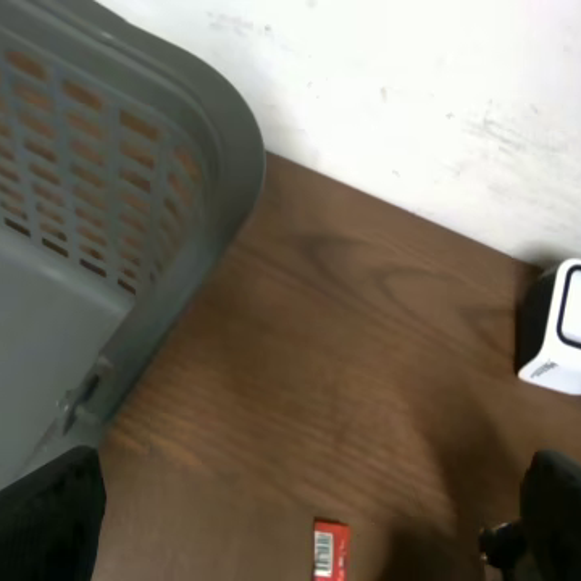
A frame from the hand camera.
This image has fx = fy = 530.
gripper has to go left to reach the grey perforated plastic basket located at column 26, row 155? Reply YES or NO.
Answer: YES
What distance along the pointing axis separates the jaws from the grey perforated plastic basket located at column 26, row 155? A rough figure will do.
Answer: 0.31 meters
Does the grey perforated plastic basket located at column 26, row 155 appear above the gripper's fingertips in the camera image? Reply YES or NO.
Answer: YES
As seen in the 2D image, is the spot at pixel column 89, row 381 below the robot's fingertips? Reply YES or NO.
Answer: NO
